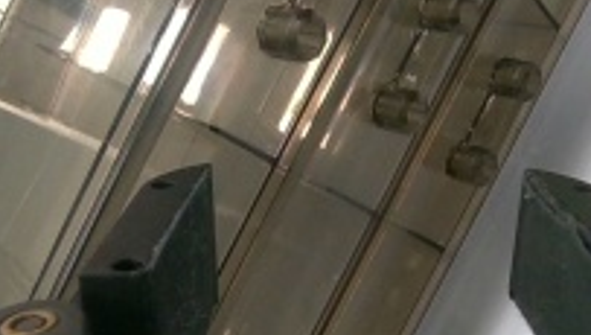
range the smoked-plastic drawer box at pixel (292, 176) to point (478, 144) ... 0.06 m
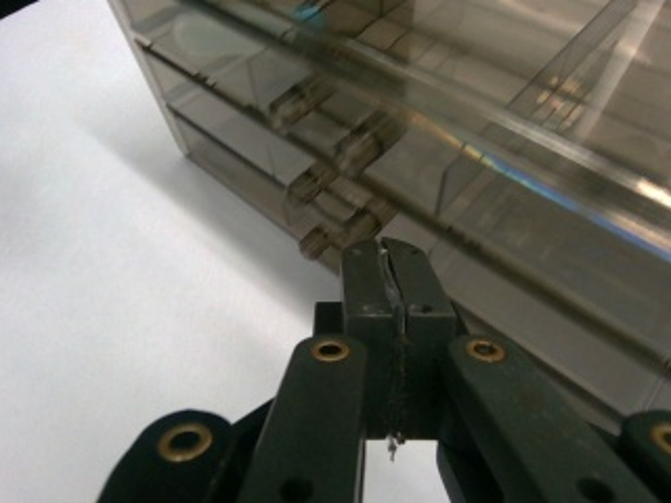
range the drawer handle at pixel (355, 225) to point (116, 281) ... 0.12 m
